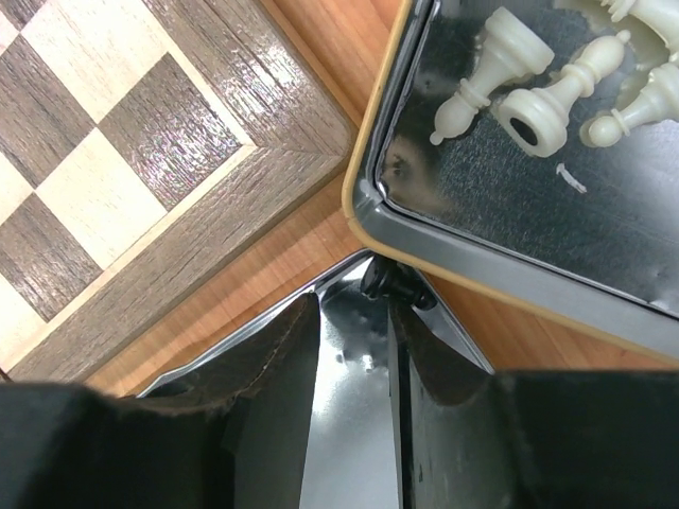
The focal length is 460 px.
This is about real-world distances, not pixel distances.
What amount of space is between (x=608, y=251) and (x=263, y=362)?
10.8cm

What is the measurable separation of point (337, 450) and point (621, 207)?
5.19 inches

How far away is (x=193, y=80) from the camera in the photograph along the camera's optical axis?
0.12 meters

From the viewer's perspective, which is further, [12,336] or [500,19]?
[12,336]

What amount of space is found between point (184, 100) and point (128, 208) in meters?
0.04

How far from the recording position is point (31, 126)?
0.14 m

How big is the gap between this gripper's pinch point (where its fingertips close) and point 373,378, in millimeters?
33

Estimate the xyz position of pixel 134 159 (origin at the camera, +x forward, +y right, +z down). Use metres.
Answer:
(0.131, -0.057, -0.027)

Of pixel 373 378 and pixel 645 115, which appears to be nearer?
pixel 645 115

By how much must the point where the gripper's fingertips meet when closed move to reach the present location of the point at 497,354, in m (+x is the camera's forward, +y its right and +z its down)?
(0.001, 0.049, 0.017)

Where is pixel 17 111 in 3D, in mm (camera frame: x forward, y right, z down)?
(134, -91, -40)

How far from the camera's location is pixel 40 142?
0.444ft

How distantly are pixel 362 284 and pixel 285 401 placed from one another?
62 millimetres

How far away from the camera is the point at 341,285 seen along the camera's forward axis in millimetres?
155

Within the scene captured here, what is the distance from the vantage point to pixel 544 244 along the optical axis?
0.448 feet

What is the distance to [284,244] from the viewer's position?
155 millimetres

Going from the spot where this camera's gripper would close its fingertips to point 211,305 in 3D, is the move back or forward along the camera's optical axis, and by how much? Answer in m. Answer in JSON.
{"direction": "forward", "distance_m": 0.019}

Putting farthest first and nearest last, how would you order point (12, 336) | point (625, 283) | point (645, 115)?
point (12, 336) > point (625, 283) > point (645, 115)

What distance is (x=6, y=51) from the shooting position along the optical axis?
0.13 meters

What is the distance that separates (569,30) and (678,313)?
0.09m

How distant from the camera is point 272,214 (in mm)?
127

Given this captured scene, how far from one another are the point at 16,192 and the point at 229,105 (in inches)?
2.88

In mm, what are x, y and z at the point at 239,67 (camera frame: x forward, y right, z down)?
(118, -26, -48)

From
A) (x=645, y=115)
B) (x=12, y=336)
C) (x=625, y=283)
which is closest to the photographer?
(x=645, y=115)

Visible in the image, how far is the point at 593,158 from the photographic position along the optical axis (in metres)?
0.13

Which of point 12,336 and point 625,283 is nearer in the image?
point 625,283

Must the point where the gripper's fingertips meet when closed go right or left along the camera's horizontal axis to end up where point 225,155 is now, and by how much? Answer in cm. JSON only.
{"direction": "left", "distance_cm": 3.5}
